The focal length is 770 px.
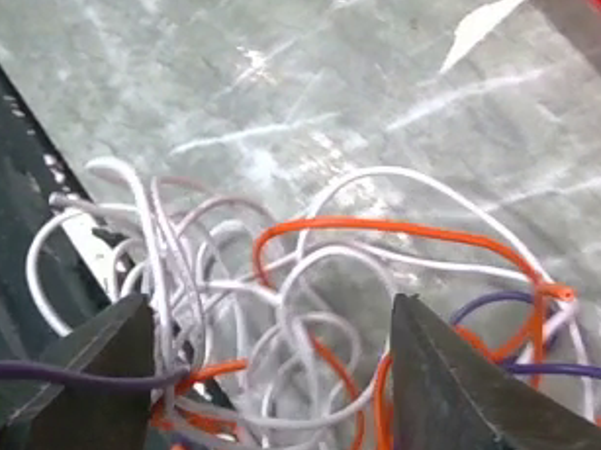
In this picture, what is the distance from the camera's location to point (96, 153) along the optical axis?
0.23m

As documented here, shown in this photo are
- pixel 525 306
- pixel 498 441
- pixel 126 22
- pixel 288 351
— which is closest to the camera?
pixel 498 441

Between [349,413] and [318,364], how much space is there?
2.1 cm

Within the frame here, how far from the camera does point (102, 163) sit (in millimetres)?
228

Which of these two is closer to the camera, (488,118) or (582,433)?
(582,433)

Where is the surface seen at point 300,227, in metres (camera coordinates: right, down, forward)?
(0.000, 0.001, 0.200)

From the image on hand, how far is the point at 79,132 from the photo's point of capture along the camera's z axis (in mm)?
238

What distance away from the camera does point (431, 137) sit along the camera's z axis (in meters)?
0.19

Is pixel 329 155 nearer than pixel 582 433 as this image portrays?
No

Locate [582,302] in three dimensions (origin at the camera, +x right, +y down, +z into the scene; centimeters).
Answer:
(6.4, 1.8, 17.5)

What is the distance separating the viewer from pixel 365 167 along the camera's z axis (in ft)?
0.65

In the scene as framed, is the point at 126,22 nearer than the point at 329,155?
No

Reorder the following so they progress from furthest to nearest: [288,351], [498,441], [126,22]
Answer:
[126,22] → [288,351] → [498,441]

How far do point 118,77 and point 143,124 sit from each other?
18mm

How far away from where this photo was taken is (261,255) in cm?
20.8

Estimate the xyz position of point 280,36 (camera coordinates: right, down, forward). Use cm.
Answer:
(-0.5, -5.2, 21.1)

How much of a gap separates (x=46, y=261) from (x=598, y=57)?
0.17 m

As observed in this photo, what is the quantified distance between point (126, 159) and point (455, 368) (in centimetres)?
15.1

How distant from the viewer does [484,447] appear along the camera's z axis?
0.08 meters

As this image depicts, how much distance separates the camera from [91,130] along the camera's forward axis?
0.24 metres

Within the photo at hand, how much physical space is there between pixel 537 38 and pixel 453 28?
2.1 centimetres

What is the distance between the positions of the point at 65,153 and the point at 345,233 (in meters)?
0.10

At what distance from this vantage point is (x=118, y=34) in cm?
23.3
